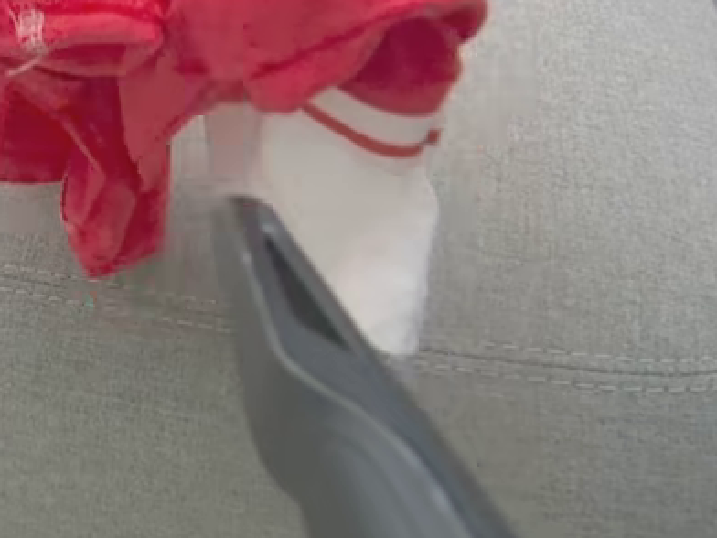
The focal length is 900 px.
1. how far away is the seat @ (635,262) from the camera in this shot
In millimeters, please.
329 millimeters
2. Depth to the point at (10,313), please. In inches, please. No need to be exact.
12 inches
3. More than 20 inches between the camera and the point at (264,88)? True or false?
False
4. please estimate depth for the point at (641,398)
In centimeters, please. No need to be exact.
31 centimeters
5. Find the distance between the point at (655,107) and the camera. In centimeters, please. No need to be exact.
39 centimeters
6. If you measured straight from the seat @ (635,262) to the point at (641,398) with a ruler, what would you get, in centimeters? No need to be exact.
4 centimeters
